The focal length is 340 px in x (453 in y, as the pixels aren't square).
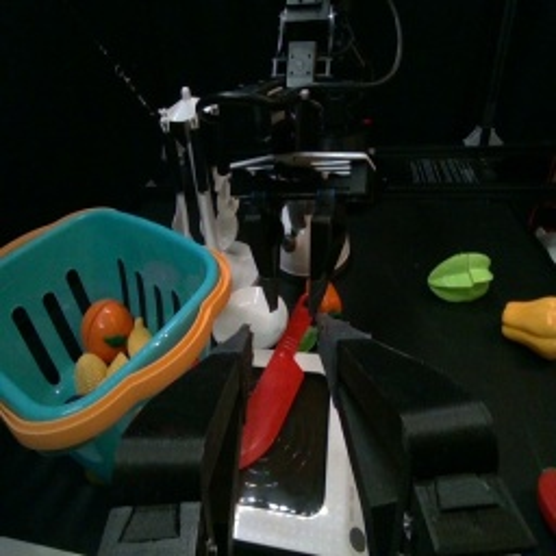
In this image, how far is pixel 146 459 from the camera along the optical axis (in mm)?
70

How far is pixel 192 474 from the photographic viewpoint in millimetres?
69

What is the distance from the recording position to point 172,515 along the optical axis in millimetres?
68

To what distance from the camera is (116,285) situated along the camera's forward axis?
39.3 centimetres

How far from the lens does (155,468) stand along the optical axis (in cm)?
6.9

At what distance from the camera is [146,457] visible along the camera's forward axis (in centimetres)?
7.0
